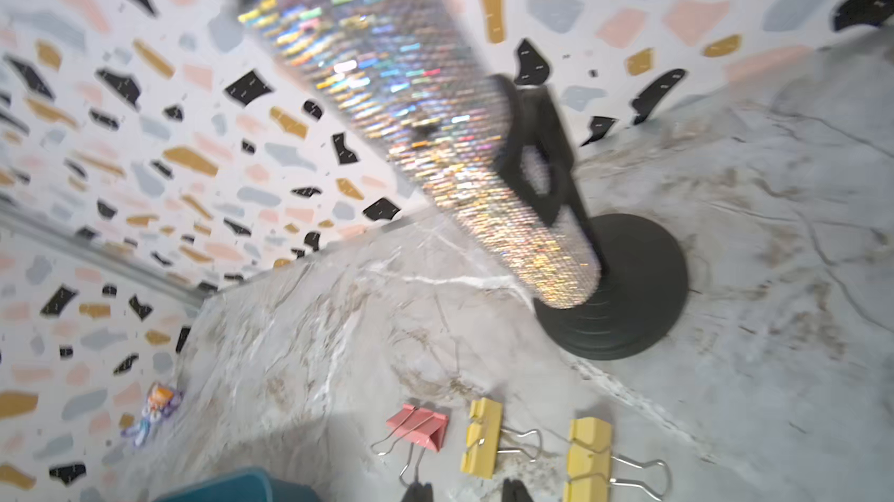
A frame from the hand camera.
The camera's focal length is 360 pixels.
Q: Scanning the image from left to right, would you reach the yellow binder clip at (589,457) after or before the gripper?
A: After
Q: Suppose something hits the pink clip at (416,424) on the side next to the yellow binder clip at (589,457). Does the pink clip at (416,424) move left or right in the image?
A: Left
Q: If the robot grabbed at the view's centre and missed the black round stand at (628,316), which way should the next attempt move, left or right?
A: Right
